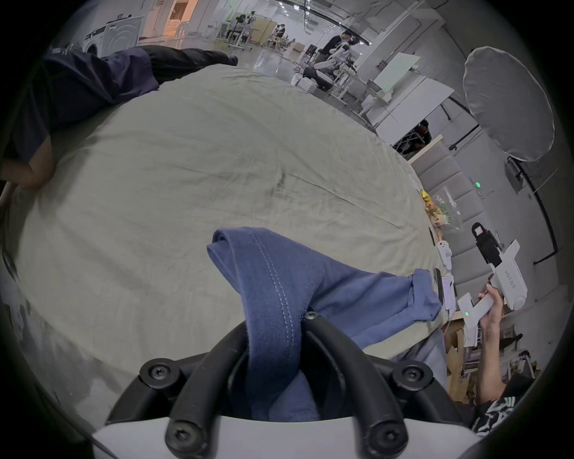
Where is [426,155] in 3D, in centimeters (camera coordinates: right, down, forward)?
(106.4, -57.6, 93.5)

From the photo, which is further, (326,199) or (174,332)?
(326,199)

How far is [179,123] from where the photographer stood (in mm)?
282

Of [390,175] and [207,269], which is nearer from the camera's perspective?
[207,269]

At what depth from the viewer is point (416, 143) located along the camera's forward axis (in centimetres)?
288.0

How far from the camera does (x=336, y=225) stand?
35.1 centimetres

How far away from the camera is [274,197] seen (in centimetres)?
30.7

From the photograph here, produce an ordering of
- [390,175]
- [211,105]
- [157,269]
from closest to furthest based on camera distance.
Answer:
[157,269] < [211,105] < [390,175]

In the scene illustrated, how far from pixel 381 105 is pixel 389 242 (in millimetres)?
4172

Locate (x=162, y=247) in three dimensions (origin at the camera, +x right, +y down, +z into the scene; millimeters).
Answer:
(-166, 23, 187)

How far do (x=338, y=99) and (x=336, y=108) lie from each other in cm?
67.8

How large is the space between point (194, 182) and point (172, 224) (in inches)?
3.20

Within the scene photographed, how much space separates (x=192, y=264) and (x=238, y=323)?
0.319ft

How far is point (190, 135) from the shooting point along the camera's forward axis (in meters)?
0.28

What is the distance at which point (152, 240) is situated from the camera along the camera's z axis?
0.18 metres

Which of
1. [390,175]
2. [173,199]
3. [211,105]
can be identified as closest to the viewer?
[173,199]

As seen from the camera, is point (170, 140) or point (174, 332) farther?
point (170, 140)

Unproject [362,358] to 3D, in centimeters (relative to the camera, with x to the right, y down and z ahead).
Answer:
(3.0, 5.2, 5.1)

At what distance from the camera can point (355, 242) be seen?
14.10 inches

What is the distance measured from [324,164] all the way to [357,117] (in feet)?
11.95

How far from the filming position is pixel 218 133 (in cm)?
31.7

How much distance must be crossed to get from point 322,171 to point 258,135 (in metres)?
0.18

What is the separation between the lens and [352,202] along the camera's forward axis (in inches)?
16.45
